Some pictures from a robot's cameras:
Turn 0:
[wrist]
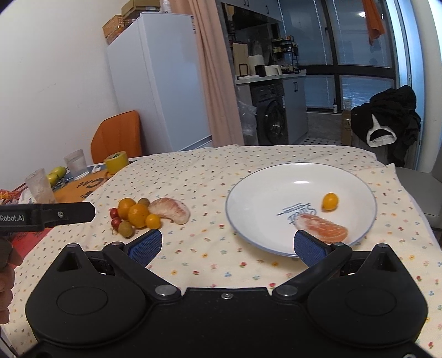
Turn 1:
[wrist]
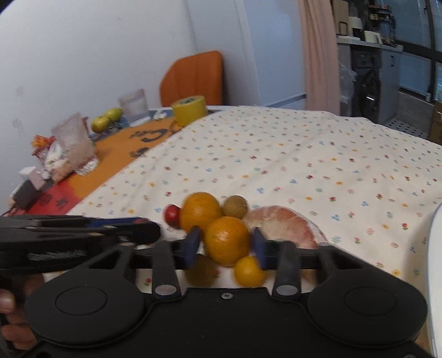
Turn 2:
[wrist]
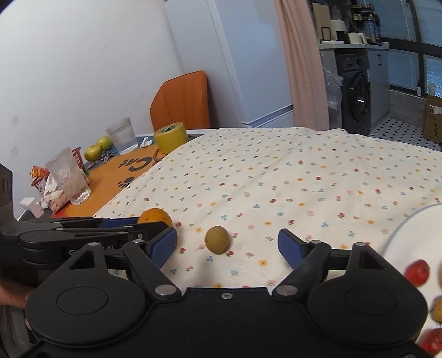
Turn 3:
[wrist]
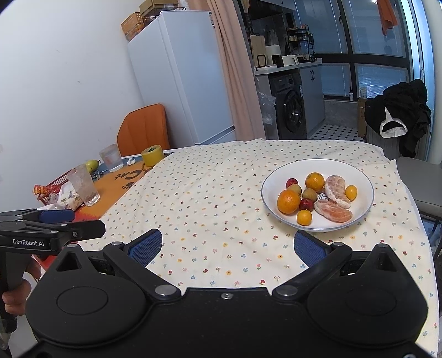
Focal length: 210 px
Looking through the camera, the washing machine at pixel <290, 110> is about 1845 millimetres away.
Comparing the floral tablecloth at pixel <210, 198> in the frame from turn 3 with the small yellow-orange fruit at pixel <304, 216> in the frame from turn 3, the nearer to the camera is the small yellow-orange fruit.
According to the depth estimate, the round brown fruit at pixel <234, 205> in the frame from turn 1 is 188 millimetres from the camera.
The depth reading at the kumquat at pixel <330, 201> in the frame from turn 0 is 260 millimetres.
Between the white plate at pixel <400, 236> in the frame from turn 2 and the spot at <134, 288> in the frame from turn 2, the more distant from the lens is the white plate at pixel <400, 236> in the frame from turn 2.
